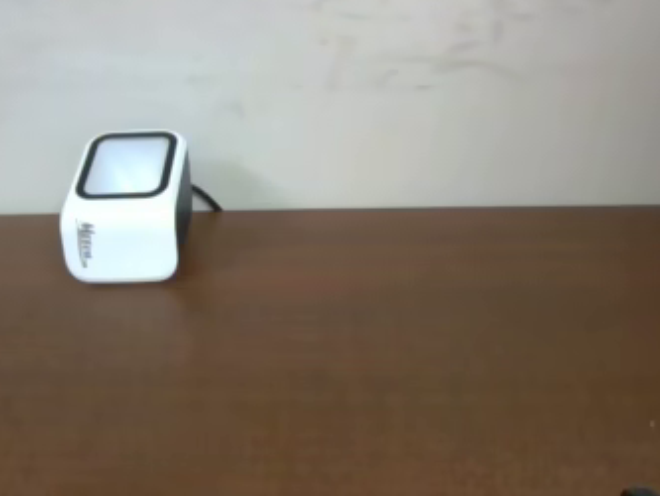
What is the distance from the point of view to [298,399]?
376 mm

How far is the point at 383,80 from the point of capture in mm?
583

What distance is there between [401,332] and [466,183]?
0.772 ft

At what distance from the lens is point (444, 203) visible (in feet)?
2.09

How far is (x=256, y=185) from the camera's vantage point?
62.8 centimetres

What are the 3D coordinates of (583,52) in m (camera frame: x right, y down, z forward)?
(0.218, -0.167, 0.572)

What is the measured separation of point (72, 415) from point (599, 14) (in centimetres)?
51.5

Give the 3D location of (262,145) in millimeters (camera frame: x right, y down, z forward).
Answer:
(-64, -96, 610)

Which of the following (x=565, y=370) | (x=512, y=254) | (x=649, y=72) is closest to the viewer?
(x=565, y=370)

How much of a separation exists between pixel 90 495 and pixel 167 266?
0.22 meters

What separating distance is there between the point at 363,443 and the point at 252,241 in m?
0.27

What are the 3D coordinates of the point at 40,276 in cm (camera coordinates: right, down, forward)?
(-24.0, 2.4, 52.0)

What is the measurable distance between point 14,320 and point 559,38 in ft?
1.63

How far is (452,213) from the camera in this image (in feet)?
2.04

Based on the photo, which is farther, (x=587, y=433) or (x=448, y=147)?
(x=448, y=147)

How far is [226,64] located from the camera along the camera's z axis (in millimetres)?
576

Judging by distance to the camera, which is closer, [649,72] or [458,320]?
[458,320]

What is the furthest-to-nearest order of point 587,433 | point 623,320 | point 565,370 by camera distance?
1. point 623,320
2. point 565,370
3. point 587,433

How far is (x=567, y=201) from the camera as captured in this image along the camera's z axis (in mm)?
636

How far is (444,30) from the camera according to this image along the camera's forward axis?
564mm

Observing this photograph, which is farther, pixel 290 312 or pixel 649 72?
pixel 649 72

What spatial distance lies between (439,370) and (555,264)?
0.18 metres

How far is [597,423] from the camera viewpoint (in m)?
0.36
